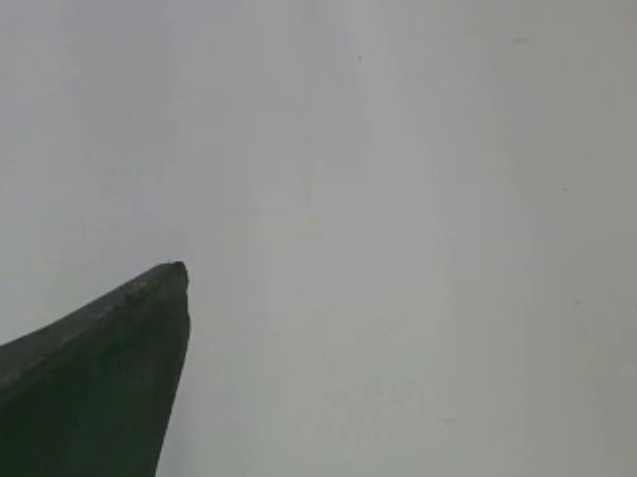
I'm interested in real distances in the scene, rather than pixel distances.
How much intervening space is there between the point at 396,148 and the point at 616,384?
0.176 metres

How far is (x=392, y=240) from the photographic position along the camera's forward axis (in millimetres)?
419

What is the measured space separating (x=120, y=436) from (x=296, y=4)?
1.361 feet

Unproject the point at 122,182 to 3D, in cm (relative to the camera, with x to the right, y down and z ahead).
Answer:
(-10.4, -3.1, 43.8)

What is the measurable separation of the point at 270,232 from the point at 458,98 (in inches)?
5.61

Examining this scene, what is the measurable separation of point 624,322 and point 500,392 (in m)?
0.078

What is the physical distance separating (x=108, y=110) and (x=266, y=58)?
96mm

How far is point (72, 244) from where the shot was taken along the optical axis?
16.57 inches

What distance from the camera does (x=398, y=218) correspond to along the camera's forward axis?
42.5 centimetres

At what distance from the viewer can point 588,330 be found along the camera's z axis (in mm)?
392

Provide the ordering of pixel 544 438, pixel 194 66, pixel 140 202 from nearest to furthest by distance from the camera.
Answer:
pixel 544 438
pixel 140 202
pixel 194 66

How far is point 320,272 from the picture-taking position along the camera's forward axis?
410 millimetres

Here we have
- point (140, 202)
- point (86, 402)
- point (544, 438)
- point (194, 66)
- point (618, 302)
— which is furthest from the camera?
point (194, 66)

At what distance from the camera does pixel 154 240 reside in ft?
1.382

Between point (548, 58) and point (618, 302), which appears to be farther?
point (548, 58)

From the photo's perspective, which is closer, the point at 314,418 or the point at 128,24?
the point at 314,418

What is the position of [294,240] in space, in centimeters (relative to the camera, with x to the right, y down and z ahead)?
(-1.2, 0.1, 42.0)

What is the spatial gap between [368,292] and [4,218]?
0.632 feet

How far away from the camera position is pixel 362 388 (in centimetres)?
38.1

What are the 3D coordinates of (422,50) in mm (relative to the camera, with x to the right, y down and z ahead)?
(65, -118, 482)

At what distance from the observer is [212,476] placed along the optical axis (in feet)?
1.195

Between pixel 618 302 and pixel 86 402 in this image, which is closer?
pixel 86 402

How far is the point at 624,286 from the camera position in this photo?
0.403 m
